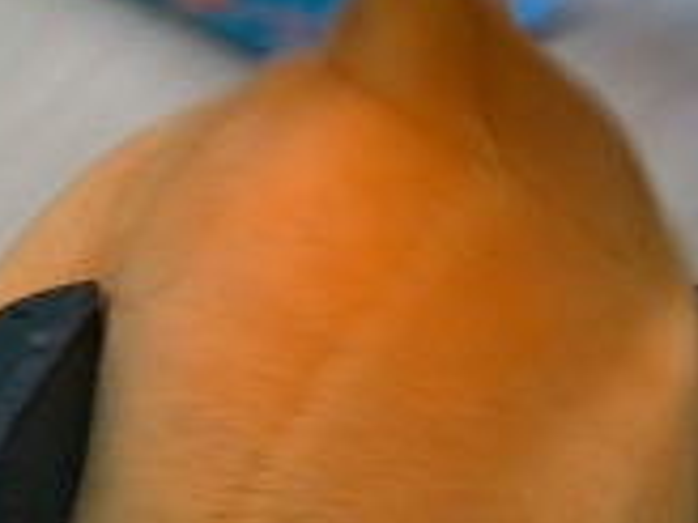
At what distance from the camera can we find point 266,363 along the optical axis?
85 mm

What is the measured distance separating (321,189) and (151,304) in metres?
0.02

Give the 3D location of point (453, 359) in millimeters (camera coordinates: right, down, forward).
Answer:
(10, 9, 86)

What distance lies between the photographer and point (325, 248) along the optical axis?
0.297 ft

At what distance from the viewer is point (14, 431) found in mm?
69

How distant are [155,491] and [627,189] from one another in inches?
2.22

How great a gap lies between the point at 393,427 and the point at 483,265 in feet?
0.06

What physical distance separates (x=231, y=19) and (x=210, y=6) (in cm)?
1.1

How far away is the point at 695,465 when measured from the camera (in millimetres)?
91

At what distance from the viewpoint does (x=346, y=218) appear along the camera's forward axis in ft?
0.30

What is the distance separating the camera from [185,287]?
9.1 centimetres

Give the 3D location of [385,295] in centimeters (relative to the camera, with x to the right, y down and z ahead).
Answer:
(0.3, 0.3, 8.8)

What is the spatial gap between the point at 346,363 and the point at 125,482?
23 mm

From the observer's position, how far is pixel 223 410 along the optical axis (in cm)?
8.3

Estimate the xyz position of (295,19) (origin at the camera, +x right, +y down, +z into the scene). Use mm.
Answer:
(-17, -78, 298)

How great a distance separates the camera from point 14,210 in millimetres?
283

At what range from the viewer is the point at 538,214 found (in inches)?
3.74

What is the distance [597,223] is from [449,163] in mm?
16
